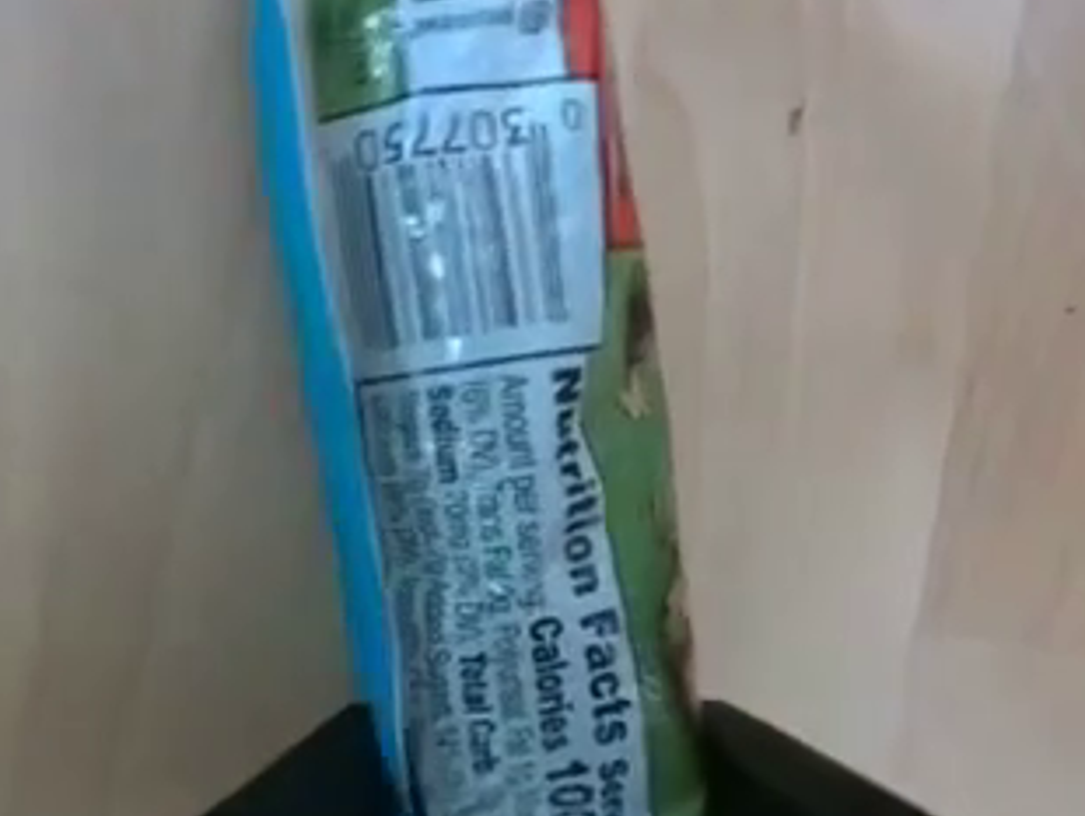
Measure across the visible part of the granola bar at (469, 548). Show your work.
Actual span ≈ 2.4 cm
Edge pixels: (342, 571), (673, 512)
Apparent span = √((673 - 342)² + (571 - 512)²) = 336 px
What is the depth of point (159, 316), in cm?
8.8
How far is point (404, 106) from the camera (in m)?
0.071
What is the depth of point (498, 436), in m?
0.074
